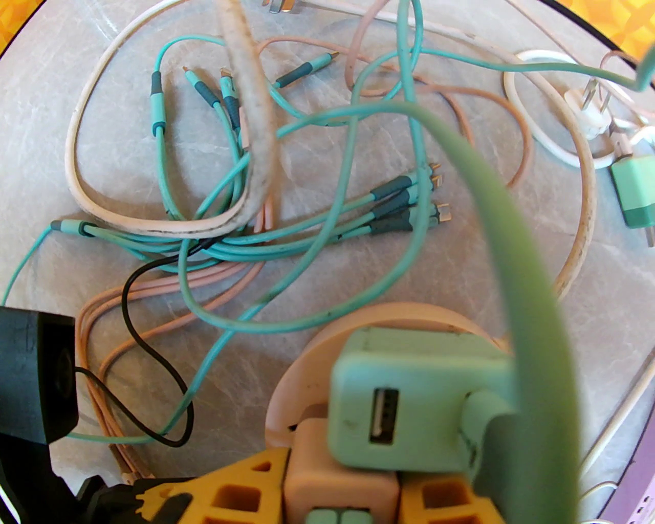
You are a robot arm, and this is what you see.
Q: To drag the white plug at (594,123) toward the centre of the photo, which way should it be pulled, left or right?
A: left
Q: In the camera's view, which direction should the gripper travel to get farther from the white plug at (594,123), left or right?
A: left
